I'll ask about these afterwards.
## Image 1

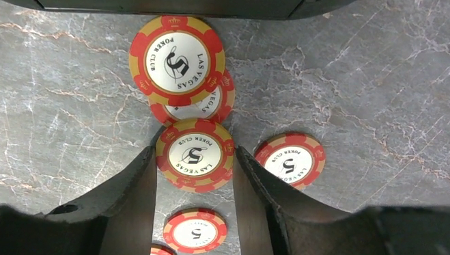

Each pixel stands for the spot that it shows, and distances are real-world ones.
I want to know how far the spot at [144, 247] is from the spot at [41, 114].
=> 8.2 centimeters
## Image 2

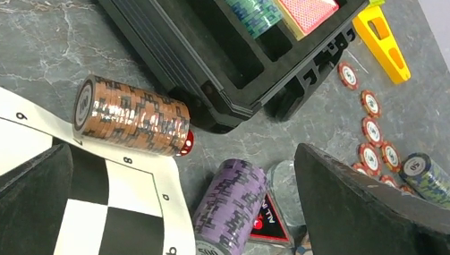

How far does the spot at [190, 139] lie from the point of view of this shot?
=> 27.8 centimeters
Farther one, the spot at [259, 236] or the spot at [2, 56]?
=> the spot at [259, 236]
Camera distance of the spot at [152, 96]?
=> 24.4 centimeters
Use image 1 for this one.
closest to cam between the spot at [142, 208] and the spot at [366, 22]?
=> the spot at [142, 208]
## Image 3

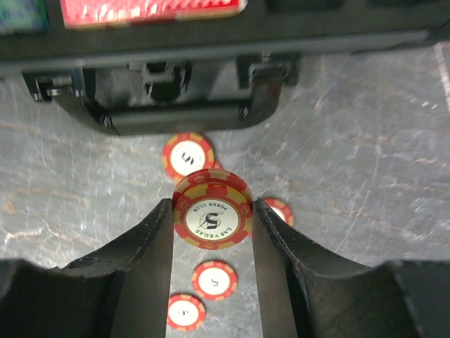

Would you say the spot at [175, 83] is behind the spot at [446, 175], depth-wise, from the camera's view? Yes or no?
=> no
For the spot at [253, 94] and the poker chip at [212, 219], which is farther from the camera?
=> the spot at [253, 94]
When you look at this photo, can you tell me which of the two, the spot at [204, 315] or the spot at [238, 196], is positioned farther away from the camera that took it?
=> the spot at [204, 315]
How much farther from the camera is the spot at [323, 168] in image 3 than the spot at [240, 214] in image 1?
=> 12.3 centimeters
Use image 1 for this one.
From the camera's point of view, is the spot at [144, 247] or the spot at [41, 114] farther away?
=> the spot at [41, 114]
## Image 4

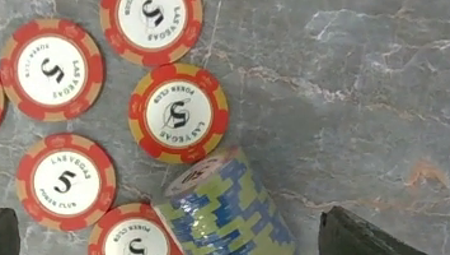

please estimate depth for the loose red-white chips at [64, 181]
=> 21.5 centimeters
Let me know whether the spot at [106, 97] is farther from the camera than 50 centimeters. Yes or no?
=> no
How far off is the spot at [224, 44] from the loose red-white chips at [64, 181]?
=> 8.5 centimeters
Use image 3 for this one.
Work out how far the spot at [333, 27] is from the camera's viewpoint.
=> 15.8 centimeters
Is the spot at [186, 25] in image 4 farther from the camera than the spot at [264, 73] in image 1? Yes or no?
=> yes
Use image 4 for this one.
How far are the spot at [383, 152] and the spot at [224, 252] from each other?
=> 8.9 centimeters
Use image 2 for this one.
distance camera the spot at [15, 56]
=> 23.1 centimeters
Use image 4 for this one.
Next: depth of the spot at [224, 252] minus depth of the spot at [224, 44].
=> -3.1 centimeters
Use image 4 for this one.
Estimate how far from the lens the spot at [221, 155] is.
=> 20.9 centimeters
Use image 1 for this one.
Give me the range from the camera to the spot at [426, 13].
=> 13.1 centimeters
